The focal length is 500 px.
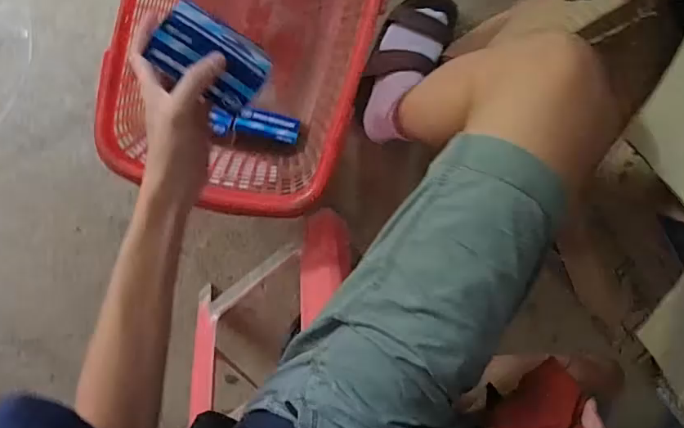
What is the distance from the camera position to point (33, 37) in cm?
73.5

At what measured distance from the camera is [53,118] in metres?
0.791

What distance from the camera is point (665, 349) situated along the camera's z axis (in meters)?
0.362

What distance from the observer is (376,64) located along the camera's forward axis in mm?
787

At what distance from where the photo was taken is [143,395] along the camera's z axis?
34.5cm

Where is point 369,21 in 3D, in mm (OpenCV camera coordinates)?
(37, -233, 577)

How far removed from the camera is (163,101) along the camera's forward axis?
377 millimetres

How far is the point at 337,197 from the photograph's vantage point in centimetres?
88.1

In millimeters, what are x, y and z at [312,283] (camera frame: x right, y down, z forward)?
(-41, 96, 686)

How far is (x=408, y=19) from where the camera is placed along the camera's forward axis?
2.532 feet

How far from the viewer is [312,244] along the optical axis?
777mm

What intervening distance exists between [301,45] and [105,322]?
0.576 metres

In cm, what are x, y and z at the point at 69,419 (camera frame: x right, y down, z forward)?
(-17.2, 13.2, 26.7)
